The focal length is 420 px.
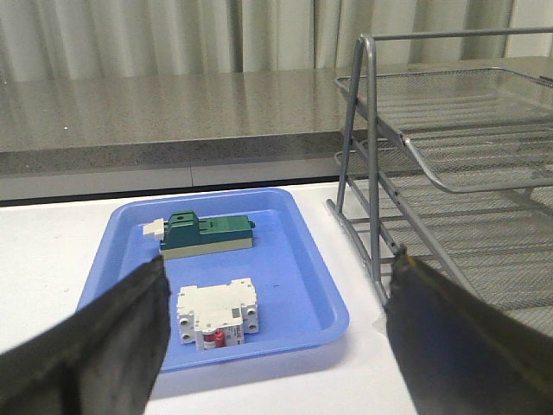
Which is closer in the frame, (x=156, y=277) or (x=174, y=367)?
(x=156, y=277)

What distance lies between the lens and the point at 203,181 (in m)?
0.735

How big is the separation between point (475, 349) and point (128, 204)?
1.978ft

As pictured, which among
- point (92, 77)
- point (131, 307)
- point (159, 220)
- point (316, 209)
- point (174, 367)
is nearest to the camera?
point (131, 307)

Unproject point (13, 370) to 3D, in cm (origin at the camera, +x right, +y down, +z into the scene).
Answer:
(-3.8, 2.6, 6.2)

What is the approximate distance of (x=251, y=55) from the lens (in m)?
1.209

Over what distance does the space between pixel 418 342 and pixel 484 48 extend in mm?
1379

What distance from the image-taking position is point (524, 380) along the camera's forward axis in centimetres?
6.4

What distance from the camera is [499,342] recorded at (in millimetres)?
70

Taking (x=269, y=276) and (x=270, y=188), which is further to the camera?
(x=270, y=188)

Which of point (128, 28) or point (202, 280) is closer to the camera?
point (202, 280)

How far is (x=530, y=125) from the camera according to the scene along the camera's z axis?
0.480 meters

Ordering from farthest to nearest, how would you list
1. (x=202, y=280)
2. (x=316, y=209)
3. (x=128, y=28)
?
(x=128, y=28) > (x=316, y=209) > (x=202, y=280)

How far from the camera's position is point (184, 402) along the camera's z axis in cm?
35.9

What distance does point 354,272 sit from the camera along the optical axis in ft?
1.681

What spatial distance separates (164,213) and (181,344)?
258 mm

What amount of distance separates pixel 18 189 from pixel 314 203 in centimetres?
48.5

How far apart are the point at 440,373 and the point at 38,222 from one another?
0.688 m

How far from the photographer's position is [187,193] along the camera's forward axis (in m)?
0.743

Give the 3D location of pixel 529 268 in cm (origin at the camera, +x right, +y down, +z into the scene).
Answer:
(28.5, 9.0, 48.3)

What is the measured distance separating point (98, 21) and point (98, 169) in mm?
649

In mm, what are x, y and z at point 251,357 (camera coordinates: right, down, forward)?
(-23, 146, 367)

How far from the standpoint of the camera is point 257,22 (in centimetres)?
118.0
